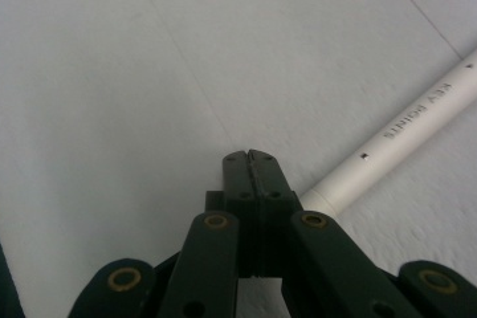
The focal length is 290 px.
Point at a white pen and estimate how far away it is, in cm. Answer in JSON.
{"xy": [404, 119], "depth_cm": 10.8}
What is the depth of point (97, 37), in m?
0.137
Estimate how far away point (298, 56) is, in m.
0.120
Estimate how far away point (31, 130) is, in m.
0.135
